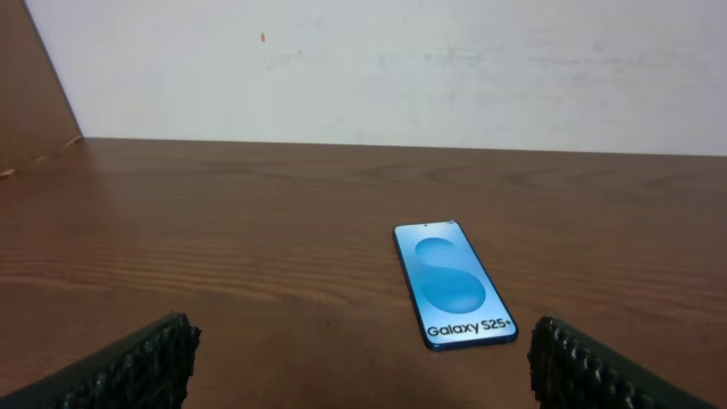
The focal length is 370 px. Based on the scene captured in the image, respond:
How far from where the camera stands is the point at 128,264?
0.361m

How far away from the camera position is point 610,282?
34.4 cm

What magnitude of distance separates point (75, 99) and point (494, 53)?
0.682 m

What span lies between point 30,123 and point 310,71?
42.9cm

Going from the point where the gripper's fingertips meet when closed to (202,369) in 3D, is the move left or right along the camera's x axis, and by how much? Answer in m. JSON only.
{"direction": "left", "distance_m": 0.117}

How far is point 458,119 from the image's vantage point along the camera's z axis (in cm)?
59.5

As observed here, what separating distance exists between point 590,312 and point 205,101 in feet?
1.971

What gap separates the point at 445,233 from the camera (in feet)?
1.274

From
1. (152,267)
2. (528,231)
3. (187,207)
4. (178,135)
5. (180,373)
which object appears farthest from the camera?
(178,135)

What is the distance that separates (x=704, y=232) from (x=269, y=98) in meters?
0.603

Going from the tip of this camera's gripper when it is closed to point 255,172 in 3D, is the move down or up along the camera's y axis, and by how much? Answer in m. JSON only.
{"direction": "up", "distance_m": 0.081}

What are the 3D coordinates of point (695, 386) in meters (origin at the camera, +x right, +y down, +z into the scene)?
(0.231, 0.128, 0.256)

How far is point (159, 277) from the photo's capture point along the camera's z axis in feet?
1.135

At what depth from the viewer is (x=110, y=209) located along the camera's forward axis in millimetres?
446

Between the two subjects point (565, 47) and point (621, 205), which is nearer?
point (621, 205)

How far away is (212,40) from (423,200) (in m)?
0.398

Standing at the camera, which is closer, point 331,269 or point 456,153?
point 331,269

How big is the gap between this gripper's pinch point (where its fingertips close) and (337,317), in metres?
0.222

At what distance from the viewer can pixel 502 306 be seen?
12.15 inches

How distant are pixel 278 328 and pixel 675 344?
12.31 inches

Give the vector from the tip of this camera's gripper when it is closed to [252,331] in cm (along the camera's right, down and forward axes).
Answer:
(-9.0, 6.8, 19.9)

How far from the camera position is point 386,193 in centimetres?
48.3

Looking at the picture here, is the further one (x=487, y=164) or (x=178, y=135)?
(x=178, y=135)

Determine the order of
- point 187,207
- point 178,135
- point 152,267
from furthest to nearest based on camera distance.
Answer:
point 178,135, point 187,207, point 152,267

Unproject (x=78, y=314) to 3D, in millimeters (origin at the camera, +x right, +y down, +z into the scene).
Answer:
(-241, 92, 306)

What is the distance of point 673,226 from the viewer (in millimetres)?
422

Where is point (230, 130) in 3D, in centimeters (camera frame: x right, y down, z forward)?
(-23.2, -12.7, 62.7)
